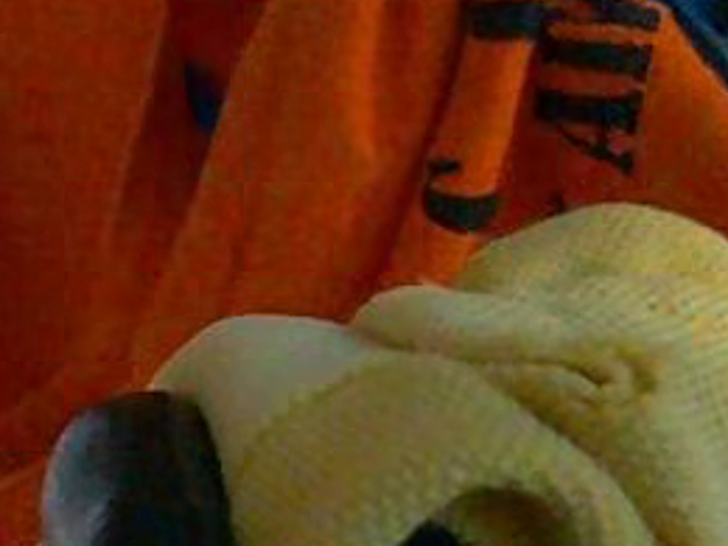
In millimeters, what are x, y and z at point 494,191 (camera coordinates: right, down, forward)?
(22, -14, 208)

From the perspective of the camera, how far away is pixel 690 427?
0.07 meters

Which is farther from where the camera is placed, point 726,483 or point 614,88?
point 614,88

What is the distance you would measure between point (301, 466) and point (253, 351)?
0.02 metres

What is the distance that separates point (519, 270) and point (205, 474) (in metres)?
0.03

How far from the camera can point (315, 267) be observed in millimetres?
213

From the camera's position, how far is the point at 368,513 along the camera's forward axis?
6.4cm

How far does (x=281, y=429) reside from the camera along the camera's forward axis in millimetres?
72

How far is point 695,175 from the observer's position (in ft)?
0.65

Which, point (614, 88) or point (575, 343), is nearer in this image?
point (575, 343)

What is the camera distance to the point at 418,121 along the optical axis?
20.7 cm

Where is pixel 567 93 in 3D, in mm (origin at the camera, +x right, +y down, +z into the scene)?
(34, -30, 207)

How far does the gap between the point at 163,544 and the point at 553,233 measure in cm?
4.9

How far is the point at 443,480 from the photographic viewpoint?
0.217 ft

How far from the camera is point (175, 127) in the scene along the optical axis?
26.5cm

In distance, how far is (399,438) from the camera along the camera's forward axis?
68 mm

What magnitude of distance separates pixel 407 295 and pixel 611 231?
0.02 m

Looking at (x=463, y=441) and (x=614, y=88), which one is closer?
(x=463, y=441)

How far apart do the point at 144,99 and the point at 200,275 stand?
5.2 cm

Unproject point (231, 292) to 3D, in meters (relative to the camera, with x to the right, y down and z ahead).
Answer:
(-0.027, 0.004, 0.227)
